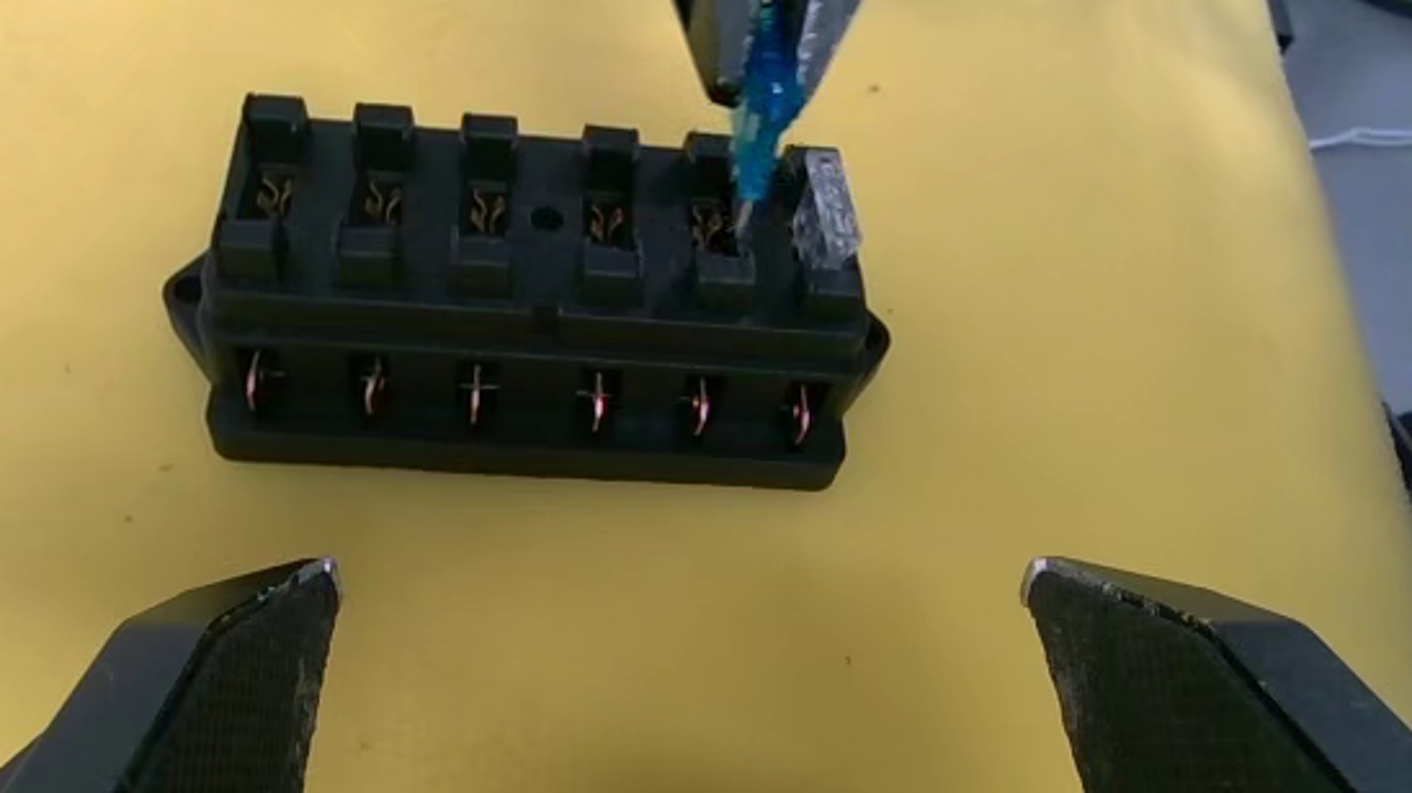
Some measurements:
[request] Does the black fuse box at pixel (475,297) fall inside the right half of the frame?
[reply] No.
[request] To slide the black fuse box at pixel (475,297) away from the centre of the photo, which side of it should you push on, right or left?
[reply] Right.
